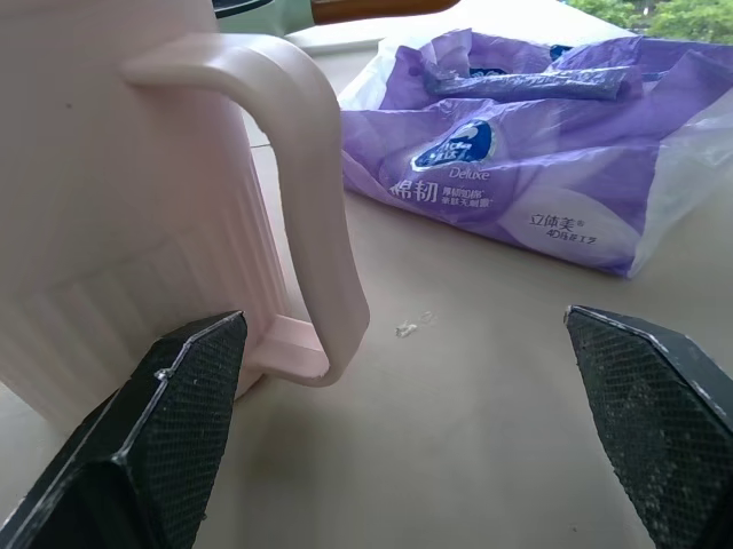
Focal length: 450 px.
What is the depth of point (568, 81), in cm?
16.2
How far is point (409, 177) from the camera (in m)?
0.176
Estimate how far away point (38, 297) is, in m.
0.081
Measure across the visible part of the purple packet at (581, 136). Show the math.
Physical size ≈ 15.4 cm
Edges: (354, 80), (719, 171)
Size in pixels = sqrt((719 - 354)^2 + (171 - 80)^2) = 376 px
